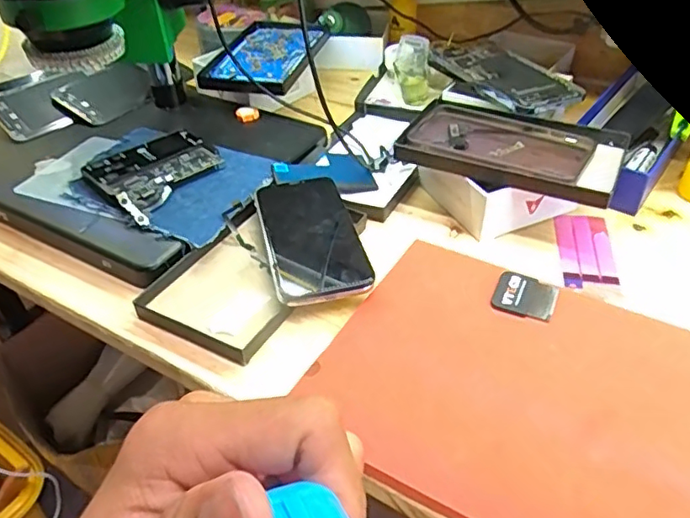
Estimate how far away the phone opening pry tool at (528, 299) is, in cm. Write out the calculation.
Edge pixels: (494, 288), (554, 307)
Physical size across the view ≈ 4.5 cm
Apparent size = √((554 − 494)² + (307 − 288)²) = 63 px
Focal length ≈ 580 px
Depth = focal length × physical size ÷ apparent size = 580 × 4.5 ÷ 63 = 41.4 cm
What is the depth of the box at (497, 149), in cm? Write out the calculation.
Edge pixels: (403, 131), (619, 172)
Physical size across the view ≈ 18.7 cm
Apparent size = √((619 − 403)² + (172 − 131)²) = 220 px
Depth = focal length × physical size ÷ apparent size = 580 × 18.7 ÷ 220 = 49.3 cm
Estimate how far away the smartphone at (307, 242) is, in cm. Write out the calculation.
Edge pixels: (300, 181), (329, 301)
Physical size across the view ≈ 9.8 cm
Apparent size = √((329 − 300)² + (301 − 181)²) = 123 px
Depth = focal length × physical size ÷ apparent size = 580 × 9.8 ÷ 123 = 46.2 cm
